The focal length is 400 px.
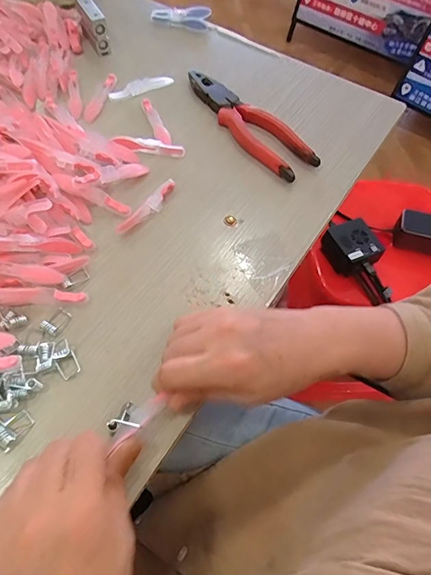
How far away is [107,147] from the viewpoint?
395 millimetres

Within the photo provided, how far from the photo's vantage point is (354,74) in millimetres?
1830

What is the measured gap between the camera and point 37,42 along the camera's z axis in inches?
19.40

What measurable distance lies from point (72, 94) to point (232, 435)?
405 mm

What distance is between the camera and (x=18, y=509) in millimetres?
209

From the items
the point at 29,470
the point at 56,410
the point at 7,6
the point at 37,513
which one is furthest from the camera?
the point at 7,6

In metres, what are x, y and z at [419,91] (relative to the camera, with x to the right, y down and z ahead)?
(0.743, -0.716, 1.463)

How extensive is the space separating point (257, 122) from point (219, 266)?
18.7cm

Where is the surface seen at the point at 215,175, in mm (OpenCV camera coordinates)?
(0, -114, 407)

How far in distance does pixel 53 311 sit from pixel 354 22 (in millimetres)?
1898

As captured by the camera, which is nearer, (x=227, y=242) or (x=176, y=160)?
(x=227, y=242)

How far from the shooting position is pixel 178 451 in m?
0.35

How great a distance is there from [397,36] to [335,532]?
1.93 m

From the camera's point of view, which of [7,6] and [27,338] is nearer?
[27,338]

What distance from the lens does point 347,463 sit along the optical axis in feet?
1.01

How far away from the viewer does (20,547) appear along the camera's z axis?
196mm

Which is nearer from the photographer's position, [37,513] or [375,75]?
[37,513]

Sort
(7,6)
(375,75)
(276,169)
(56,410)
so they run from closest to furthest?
(56,410)
(276,169)
(7,6)
(375,75)

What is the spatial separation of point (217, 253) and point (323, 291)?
358 mm

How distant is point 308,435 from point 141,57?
48.1 cm

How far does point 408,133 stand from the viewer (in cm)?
152.6

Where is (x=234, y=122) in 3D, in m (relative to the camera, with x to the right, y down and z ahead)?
(0.020, -0.172, 0.420)

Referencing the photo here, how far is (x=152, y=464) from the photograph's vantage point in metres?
0.27
